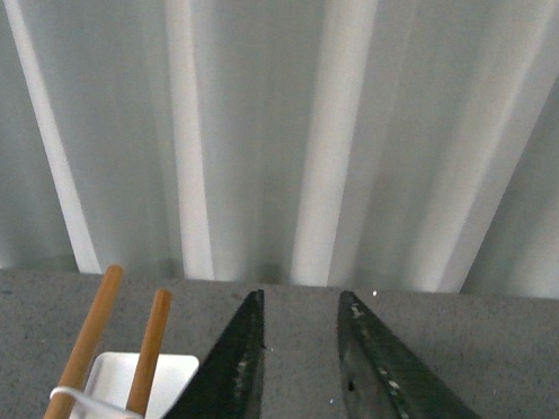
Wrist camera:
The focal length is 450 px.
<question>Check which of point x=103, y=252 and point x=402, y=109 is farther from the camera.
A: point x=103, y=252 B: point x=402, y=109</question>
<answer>A: point x=103, y=252</answer>
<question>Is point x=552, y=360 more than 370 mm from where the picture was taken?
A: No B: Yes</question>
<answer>B: Yes</answer>
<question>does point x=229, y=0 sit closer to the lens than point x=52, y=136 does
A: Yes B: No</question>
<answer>A: Yes</answer>
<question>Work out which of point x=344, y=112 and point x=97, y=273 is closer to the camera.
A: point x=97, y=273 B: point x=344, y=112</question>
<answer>B: point x=344, y=112</answer>
